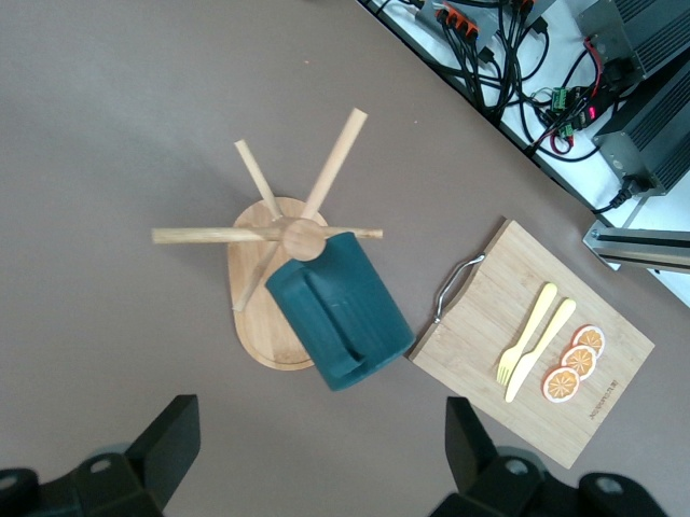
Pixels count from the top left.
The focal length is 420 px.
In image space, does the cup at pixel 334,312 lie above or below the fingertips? Above
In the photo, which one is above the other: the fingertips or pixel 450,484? The fingertips
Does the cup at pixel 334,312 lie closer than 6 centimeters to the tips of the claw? No
